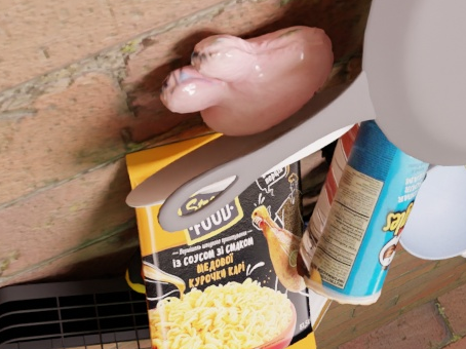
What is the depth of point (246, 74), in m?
0.584
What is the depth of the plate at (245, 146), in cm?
64.5
